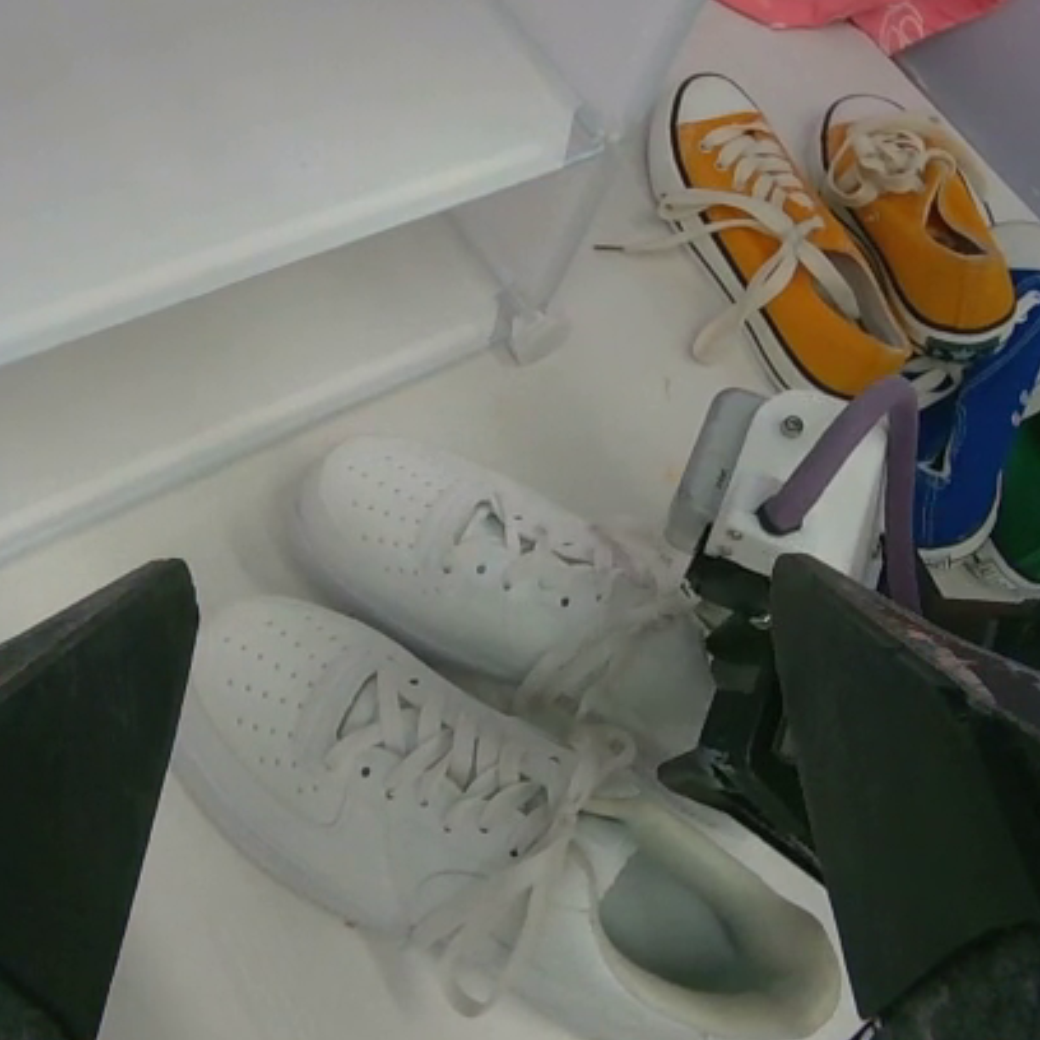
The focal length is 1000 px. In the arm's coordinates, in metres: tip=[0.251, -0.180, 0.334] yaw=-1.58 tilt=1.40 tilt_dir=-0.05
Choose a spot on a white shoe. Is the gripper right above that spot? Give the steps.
White shoe: pixel (472, 839)
Spot straight below the gripper: (329, 836)
Offset right in the image ≈ 0.049 m
Offset up in the image ≈ -0.005 m
Image right, in the arm's axes = (cos(yaw), sin(yaw)) = (cos(-1.58), sin(-1.58)) = (-0.009, -1.000)
Image up, in the arm's axes = (-sin(yaw), cos(yaw)) = (1.000, -0.009)
Move = offset right × image right + offset up × image up = 0.049 × (-0.009, -1.000) + (-0.005) × (1.000, -0.009) = (-0.005, -0.049) m
New position = tip + move = (0.251, -0.180) + (-0.005, -0.049) = (0.246, -0.229) m
Distance to move = √((-0.005)² + (-0.049)²) = 0.049 m
Lined up (within 0.02 m)? 0.049 ≥ 0.02, so no
